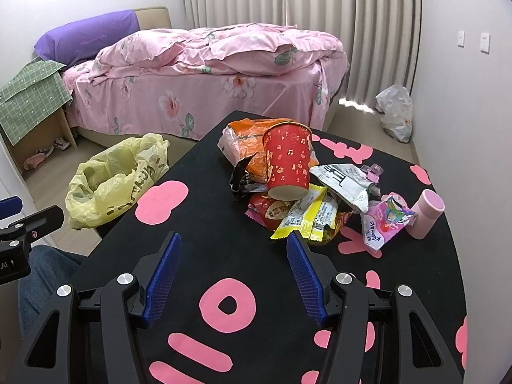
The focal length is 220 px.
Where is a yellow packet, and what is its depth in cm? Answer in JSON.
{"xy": [301, 215], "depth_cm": 24.4}
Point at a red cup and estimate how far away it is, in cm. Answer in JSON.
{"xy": [287, 140], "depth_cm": 26.4}
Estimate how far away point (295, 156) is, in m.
0.255
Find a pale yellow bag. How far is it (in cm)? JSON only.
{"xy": [107, 184], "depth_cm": 29.9}
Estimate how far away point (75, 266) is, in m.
0.339
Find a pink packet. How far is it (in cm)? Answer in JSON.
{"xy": [387, 217], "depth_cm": 26.9}
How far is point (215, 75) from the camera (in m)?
0.629
